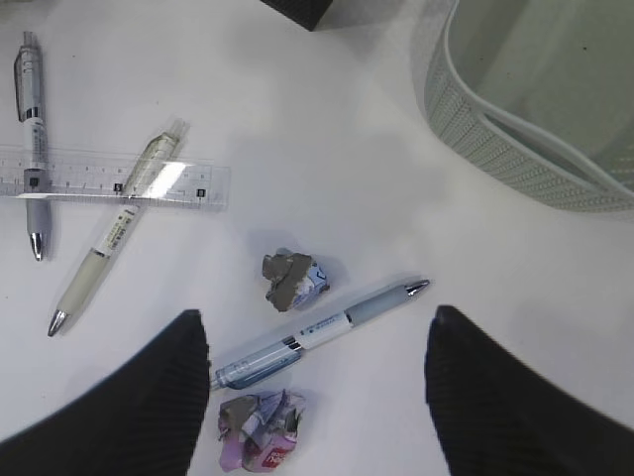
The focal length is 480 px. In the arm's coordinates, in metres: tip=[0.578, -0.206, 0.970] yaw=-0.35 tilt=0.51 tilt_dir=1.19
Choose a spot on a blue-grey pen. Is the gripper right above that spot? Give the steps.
Blue-grey pen: pixel (259, 366)
Where the gripper would land: (304, 286)
Error right in the image ≈ -0.027 m
Error up in the image ≈ -0.046 m
Image right, in the arm's axes = (cos(yaw), sin(yaw)) = (cos(-0.35), sin(-0.35)) = (0.939, -0.343)
Image up, in the arm's axes = (-sin(yaw), cos(yaw)) = (0.343, 0.939)
Move = error right × image right + error up × image up = -0.027 × (0.939, -0.343) + (-0.046) × (0.343, 0.939) = (-0.041, -0.034) m
Target = tip + move = (0.578, -0.206) + (-0.041, -0.034) = (0.537, -0.240) m
Distance to move = √((-0.041)² + (-0.034)²) = 0.053 m
Lined up (within 0.02 m)? 0.053 ≥ 0.02, so no
